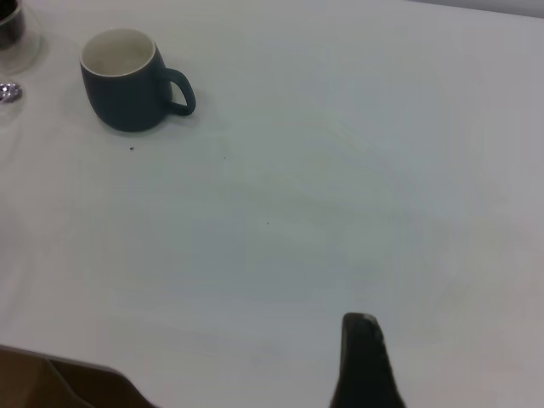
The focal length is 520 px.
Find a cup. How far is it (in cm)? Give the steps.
Location: (128, 81)
Edges: (117, 29), (152, 128)
Size in the image = sqrt((152 - 117)**2 + (128 - 29)**2) = 105 px
Actual size ~ 11.2 cm
Distance from the camera = focal length * actual size / size in the image = 520 * 11.2 / 105 = 55.5 cm
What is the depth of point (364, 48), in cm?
68.4
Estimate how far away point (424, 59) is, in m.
0.67
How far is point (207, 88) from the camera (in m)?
0.65
